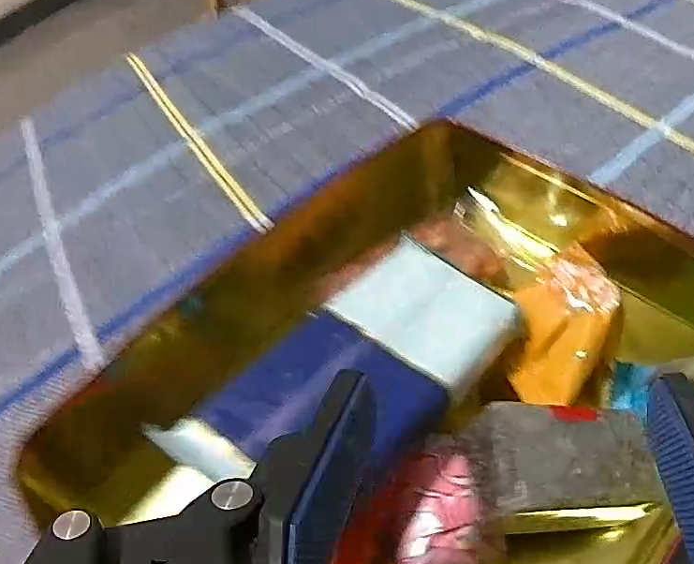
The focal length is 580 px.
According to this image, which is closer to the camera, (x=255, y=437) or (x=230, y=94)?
(x=255, y=437)

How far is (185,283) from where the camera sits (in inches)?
11.07

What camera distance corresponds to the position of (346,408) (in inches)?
4.25

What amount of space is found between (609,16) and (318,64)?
23.9cm

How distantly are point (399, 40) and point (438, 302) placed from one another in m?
0.279

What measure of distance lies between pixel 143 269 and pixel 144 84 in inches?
8.04

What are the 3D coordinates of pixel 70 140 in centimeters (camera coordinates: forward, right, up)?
(39.1, -21.4, 9.7)

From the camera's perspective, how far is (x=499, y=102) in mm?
336

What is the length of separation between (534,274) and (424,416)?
0.076m

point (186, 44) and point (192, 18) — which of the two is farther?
point (192, 18)

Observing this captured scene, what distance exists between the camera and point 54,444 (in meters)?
0.190

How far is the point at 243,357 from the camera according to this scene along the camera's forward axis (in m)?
0.245

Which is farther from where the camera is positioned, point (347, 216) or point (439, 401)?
point (347, 216)

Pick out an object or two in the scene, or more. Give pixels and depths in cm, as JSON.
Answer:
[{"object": "orange packet", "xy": [568, 338], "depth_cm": 18.7}, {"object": "pink wrapped sweet", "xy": [446, 512], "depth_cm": 16.6}, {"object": "grey packet", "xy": [568, 465], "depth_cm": 15.2}]

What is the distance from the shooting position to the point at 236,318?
23.4cm

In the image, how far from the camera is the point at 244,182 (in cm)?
32.2

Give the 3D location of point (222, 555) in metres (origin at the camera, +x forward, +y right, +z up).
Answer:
(0.073, -0.019, -0.037)

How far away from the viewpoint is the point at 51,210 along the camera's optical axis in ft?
1.120
